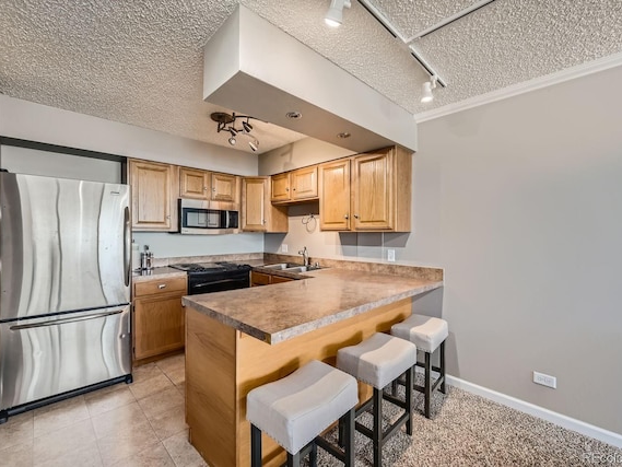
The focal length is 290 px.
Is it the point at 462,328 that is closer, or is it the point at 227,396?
the point at 227,396

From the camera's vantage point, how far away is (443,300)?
2.75 m

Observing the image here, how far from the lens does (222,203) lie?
3.93 meters

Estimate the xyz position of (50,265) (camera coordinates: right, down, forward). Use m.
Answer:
(-2.07, 0.25, 2.25)

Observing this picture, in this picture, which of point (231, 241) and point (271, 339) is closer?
point (271, 339)

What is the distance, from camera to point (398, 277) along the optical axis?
9.66ft

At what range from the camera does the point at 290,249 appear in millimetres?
4309

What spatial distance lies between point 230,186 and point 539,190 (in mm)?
3403

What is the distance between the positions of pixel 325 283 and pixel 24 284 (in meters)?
2.33

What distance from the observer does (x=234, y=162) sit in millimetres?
4164

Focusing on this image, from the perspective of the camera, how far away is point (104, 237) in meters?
2.50

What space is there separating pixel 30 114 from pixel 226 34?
2.36 m

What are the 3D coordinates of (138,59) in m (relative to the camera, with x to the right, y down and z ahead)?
(-1.21, -1.21, 1.99)

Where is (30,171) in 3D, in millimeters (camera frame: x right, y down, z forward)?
(-2810, -621, 2821)

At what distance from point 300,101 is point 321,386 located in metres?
1.63

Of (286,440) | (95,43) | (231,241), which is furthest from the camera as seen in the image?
(231,241)

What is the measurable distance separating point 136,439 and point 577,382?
3.09 metres

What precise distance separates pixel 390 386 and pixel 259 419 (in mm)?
1674

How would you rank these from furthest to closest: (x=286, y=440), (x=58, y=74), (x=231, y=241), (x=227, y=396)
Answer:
(x=231, y=241), (x=58, y=74), (x=227, y=396), (x=286, y=440)

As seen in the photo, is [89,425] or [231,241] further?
[231,241]

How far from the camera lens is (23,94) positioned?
2.48 metres

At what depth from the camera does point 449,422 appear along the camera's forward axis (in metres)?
2.15

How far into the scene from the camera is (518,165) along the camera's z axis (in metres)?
2.35
